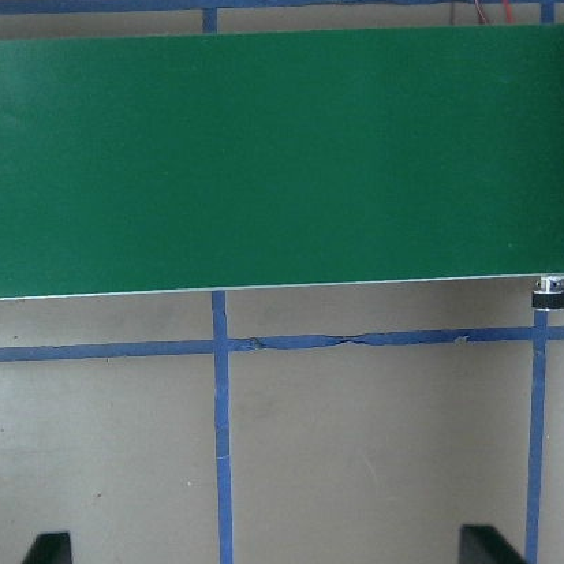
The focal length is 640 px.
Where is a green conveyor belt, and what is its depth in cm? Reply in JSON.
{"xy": [226, 161], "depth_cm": 38.0}
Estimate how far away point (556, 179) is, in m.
0.389
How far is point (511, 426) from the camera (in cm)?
48.2
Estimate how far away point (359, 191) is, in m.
0.385
